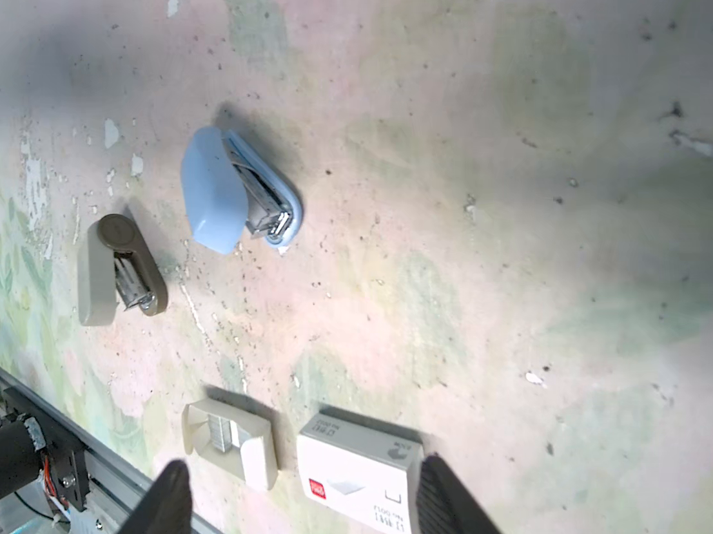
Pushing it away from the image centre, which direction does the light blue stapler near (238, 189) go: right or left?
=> left
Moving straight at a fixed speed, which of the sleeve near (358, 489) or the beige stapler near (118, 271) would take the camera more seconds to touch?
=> the beige stapler
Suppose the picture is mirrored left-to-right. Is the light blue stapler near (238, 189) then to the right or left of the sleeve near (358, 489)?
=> right
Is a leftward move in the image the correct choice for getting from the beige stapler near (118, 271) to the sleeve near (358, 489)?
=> no
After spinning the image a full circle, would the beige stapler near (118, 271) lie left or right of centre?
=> left
